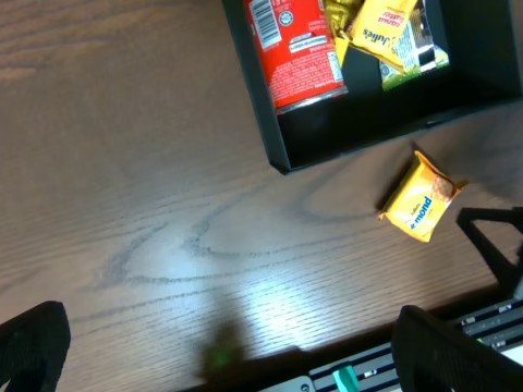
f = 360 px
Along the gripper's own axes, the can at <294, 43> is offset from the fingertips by 5.1 centimeters to the right, 5.9 centimeters up and 22.3 centimeters forward.
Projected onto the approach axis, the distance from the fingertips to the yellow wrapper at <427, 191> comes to 23.7 centimeters.
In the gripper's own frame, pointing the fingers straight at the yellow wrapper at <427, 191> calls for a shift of 19.2 centimeters to the right and 7.3 centimeters down.
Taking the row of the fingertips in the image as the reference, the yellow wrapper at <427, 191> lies above it.
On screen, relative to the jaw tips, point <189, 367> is lower.
